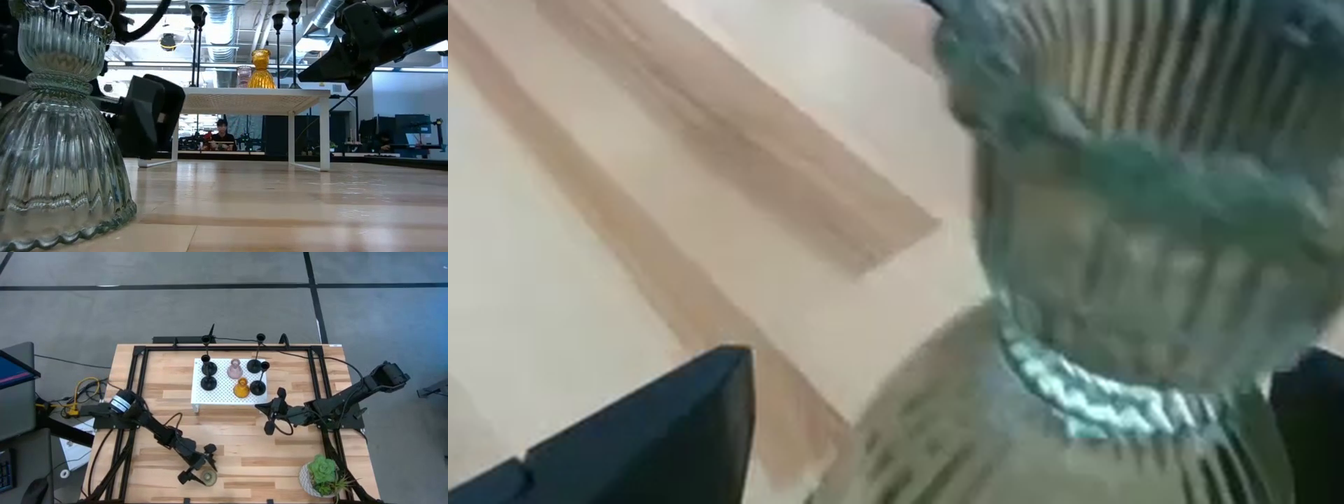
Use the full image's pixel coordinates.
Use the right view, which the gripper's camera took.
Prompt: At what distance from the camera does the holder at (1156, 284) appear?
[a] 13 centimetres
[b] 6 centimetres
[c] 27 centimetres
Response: b

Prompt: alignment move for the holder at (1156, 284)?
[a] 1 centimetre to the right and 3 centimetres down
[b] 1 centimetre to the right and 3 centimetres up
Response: b

